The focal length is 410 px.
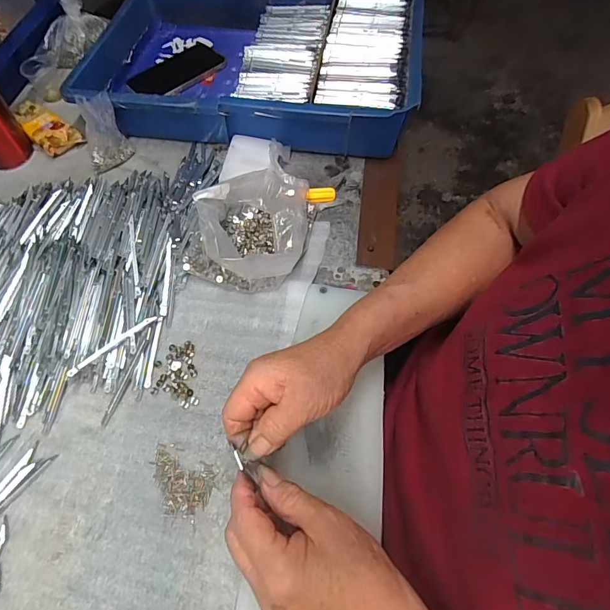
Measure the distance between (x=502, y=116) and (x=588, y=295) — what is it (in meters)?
1.37

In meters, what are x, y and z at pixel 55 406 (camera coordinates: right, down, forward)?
(-0.225, 0.089, 0.357)

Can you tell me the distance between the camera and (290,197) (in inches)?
16.18

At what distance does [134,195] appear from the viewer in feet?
1.42

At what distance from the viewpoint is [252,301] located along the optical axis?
1.343ft

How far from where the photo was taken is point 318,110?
16.96 inches

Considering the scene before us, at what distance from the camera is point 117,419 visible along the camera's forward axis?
1.170 ft

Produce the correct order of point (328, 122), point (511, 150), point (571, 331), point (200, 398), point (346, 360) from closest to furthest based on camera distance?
point (571, 331) < point (346, 360) < point (200, 398) < point (328, 122) < point (511, 150)

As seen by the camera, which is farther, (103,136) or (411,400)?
(103,136)

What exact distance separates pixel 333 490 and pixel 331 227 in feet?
0.83

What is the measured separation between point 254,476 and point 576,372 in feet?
0.65

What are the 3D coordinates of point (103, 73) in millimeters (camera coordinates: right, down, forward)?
(-277, -318, 501)

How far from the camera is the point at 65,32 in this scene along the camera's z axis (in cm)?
53.3

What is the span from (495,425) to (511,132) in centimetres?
134.1

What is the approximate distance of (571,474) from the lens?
0.703 feet

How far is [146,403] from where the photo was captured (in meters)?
0.36

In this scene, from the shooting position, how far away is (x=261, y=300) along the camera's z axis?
16.14 inches

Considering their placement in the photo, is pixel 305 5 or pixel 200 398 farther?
pixel 305 5

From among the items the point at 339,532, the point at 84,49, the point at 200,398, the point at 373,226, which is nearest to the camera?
the point at 339,532

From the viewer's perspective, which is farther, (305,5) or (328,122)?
(305,5)

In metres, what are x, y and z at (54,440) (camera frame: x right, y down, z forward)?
(-0.218, 0.115, 0.347)

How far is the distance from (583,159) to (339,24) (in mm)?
377

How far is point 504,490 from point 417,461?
0.322 ft
